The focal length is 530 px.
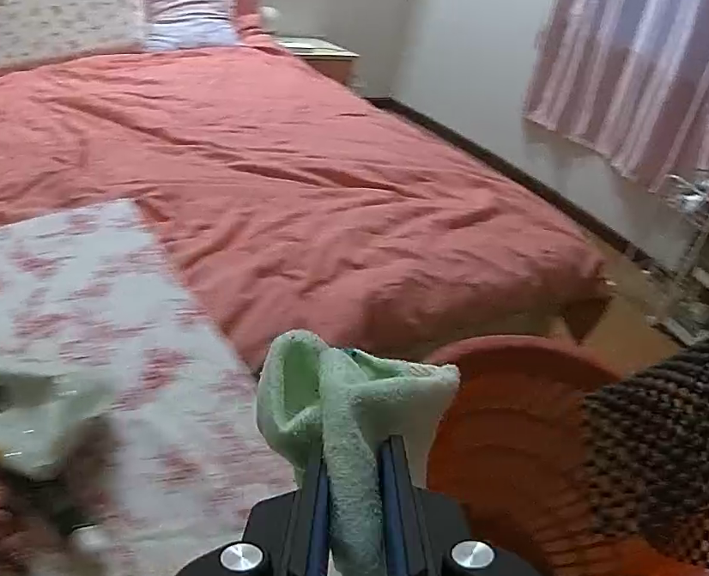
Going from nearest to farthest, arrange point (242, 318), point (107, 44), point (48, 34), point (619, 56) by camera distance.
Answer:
point (242, 318)
point (48, 34)
point (107, 44)
point (619, 56)

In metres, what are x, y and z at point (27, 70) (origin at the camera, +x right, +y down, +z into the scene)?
(-1.165, -0.800, 1.525)

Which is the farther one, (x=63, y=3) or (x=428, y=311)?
(x=63, y=3)

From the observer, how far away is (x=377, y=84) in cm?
309.1

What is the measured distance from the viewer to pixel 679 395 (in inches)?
5.73

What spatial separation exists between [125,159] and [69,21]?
41.16 inches

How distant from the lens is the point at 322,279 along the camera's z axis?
832 mm

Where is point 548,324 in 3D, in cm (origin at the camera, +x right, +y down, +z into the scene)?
(50.9, 9.2, 132.9)

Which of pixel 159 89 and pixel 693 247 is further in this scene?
pixel 693 247

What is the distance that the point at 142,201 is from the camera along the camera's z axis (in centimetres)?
95.0

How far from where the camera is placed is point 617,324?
177.1 centimetres

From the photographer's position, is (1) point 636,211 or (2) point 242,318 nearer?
(2) point 242,318

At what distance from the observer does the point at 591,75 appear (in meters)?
2.136

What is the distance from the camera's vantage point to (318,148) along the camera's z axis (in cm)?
130.8

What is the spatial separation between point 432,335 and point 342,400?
76.2 cm

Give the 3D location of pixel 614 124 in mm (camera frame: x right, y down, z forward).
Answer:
(1163, -757, 2111)

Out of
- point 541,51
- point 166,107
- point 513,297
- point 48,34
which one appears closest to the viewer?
point 513,297

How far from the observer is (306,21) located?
2.548m

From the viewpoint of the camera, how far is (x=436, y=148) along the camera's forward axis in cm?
146.3

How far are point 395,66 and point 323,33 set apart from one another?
603 millimetres

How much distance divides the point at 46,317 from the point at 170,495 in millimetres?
167

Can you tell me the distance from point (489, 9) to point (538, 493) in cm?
271.4

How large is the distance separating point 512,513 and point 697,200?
1621mm
